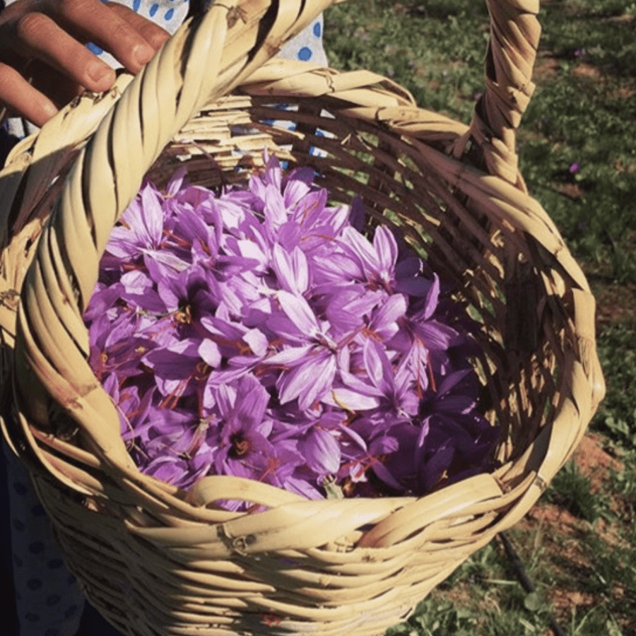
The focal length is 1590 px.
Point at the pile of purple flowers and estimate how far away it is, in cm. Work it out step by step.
Location: (283, 344)
Edges: (102, 265), (495, 440)
Span in pixels = sqrt((495 - 102)^2 + (440 - 265)^2) = 430 px
Physical span: about 19.0 cm
Distance = focal length * physical span / span in pixels = 1590 * 19.0 / 430 = 70.3 cm
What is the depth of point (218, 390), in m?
0.669
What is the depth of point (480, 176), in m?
0.719
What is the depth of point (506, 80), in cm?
68.9
